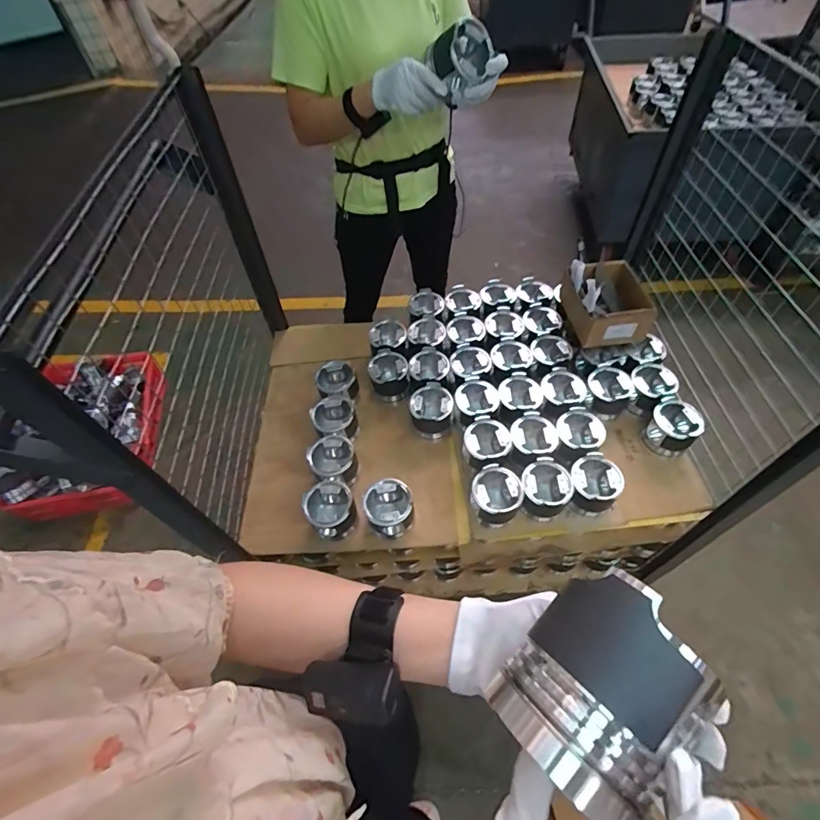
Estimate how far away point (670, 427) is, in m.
0.94
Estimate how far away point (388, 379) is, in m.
1.06
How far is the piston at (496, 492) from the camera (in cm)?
91.5
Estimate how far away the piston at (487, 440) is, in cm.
97.5
